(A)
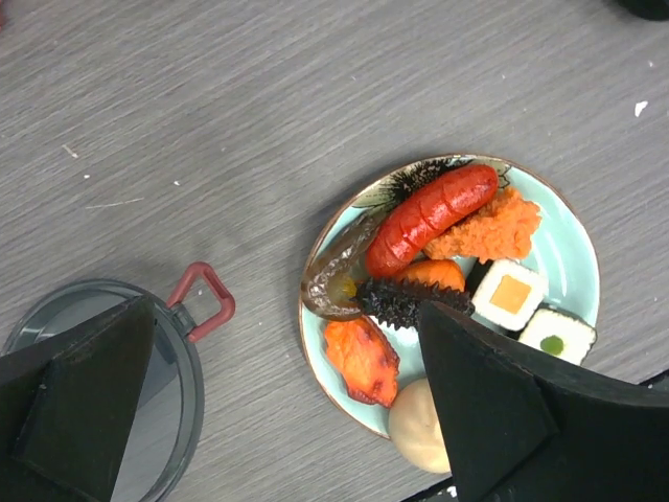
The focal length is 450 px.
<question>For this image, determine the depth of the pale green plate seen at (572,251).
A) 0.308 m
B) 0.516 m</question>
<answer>A</answer>
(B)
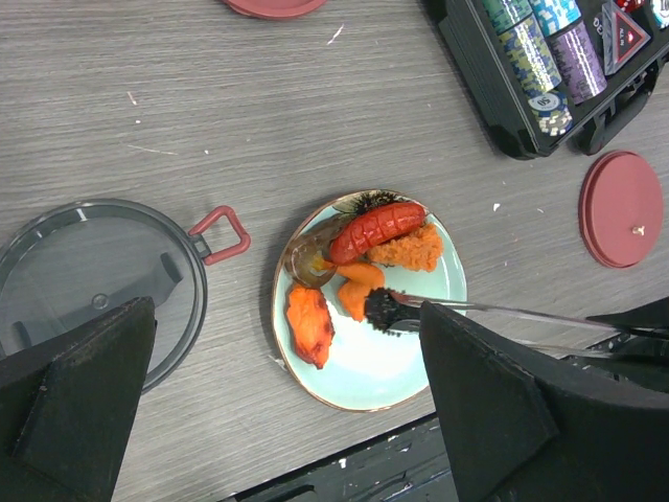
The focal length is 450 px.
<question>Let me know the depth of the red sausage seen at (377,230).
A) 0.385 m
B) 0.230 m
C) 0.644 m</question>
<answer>A</answer>
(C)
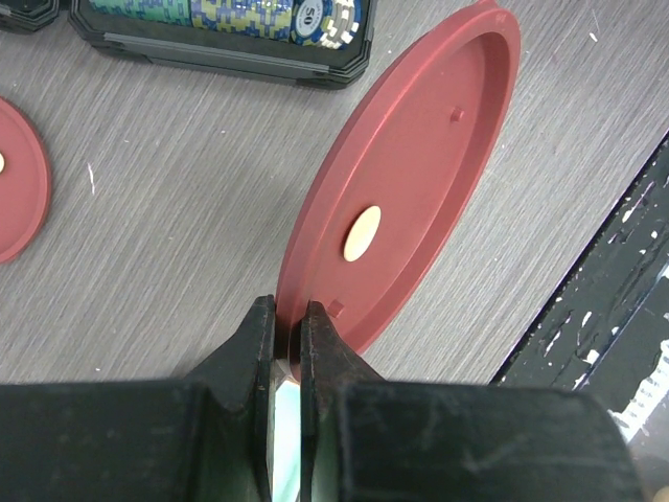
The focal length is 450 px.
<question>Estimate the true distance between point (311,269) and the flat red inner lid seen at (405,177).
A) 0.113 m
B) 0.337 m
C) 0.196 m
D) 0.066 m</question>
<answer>D</answer>
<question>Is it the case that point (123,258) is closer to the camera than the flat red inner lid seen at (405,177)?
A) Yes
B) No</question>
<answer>B</answer>
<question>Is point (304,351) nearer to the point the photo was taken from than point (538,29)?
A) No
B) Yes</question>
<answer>B</answer>
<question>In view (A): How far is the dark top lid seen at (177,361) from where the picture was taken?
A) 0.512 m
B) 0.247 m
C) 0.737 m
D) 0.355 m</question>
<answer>B</answer>
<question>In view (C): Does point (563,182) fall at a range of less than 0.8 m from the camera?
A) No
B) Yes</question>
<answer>B</answer>
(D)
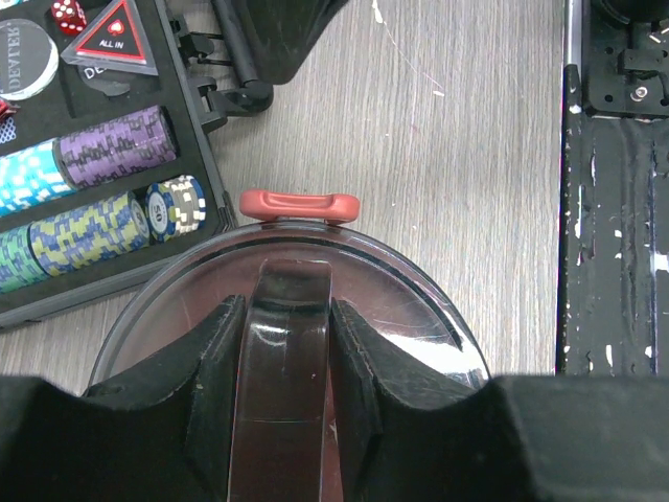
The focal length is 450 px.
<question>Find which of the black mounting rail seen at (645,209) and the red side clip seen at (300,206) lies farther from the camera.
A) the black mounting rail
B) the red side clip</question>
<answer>A</answer>
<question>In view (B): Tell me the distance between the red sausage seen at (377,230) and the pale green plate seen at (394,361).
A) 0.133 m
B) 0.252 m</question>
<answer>A</answer>
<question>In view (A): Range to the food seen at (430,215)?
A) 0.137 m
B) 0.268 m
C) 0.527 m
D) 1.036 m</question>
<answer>B</answer>
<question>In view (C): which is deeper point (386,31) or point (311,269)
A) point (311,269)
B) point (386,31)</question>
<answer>B</answer>
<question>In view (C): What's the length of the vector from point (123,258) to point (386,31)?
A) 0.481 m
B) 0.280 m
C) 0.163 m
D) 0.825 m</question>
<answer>B</answer>
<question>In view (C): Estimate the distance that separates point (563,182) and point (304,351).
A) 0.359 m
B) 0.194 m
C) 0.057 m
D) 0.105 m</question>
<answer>A</answer>
